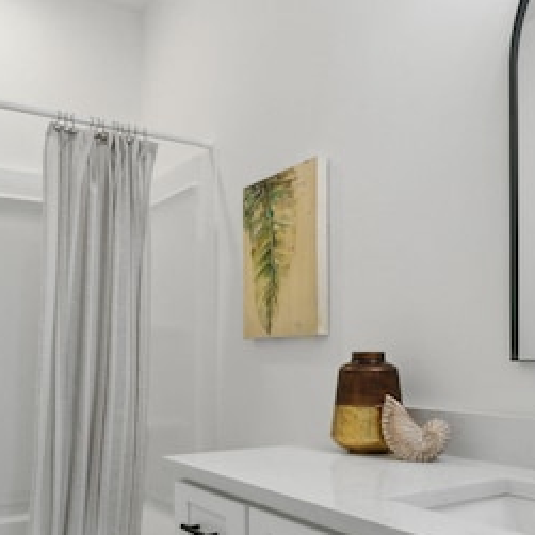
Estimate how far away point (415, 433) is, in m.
1.386
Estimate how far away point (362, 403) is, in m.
1.510
